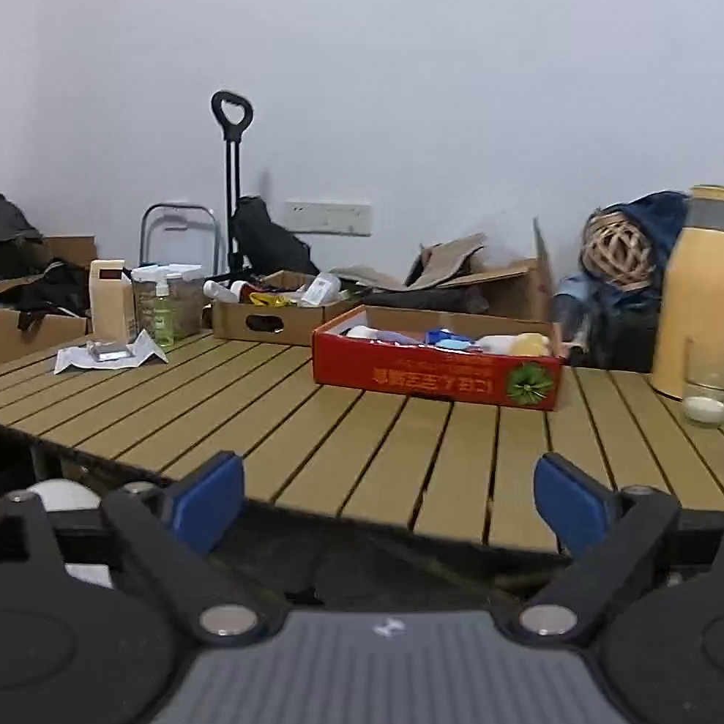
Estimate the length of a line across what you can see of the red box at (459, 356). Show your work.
Actual size ≈ 32.4 cm
Edges: (313, 340), (561, 368)
Apparent size = √((561 − 313)² + (368 − 340)²) = 250 px
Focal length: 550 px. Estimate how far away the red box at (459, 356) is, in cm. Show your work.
Depth = focal length × actual size ÷ apparent size = 550 × 32.4 ÷ 250 = 71.3 cm
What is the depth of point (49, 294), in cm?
113.7
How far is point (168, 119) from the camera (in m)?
1.541
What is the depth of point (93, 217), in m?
1.664
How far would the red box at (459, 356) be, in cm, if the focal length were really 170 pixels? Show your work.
Depth = focal length × actual size ÷ apparent size = 170 × 32.4 ÷ 250 = 22.0 cm
